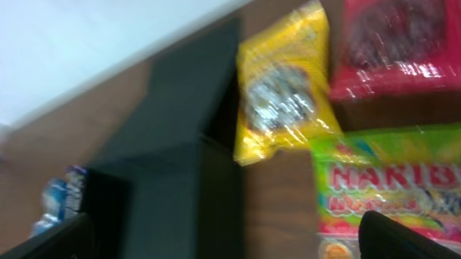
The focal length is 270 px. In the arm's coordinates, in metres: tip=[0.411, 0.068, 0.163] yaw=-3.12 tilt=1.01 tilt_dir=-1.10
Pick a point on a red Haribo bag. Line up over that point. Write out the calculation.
Red Haribo bag: pixel (407, 54)
Going straight down, the gripper lands at: (336, 251)
Gap right in the picture ~ 0.084 m
Gap up in the picture ~ 0.144 m
Picture right, in the arm's axes = (cos(yaw), sin(yaw)) = (cos(-3.12), sin(-3.12)) = (-1.000, -0.022)
Picture up, in the arm's axes = (-sin(yaw), cos(yaw)) = (0.022, -1.000)
Move = gap right * picture right + gap up * picture up = 0.084 * (-1.000, -0.022) + 0.144 * (0.022, -1.000) = (-0.081, -0.146) m
New position = tip + move = (0.411, 0.068) + (-0.081, -0.146) = (0.330, -0.078) m
Distance to move = sqrt((-0.081)**2 + (-0.146)**2) = 0.167 m
Lined up before the move (within 0.02 m)? 0.167 >= 0.02, so no
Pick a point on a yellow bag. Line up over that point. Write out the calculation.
Yellow bag: pixel (287, 115)
Going straight down, the gripper lands at: (336, 251)
Gap right in the picture ~ -0.023 m
Gap up in the picture ~ 0.123 m
Picture right, in the arm's axes = (cos(yaw), sin(yaw)) = (cos(-3.12), sin(-3.12)) = (-1.000, -0.022)
Picture up, in the arm's axes = (-sin(yaw), cos(yaw)) = (0.022, -1.000)
Move = gap right * picture right + gap up * picture up = -0.023 * (-1.000, -0.022) + 0.123 * (0.022, -1.000) = (0.026, -0.122) m
New position = tip + move = (0.411, 0.068) + (0.026, -0.122) = (0.437, -0.054) m
Distance to move = sqrt(0.026**2 + (-0.122)**2) = 0.125 m
Lined up before the move (within 0.02 m)? 0.125 >= 0.02, so no
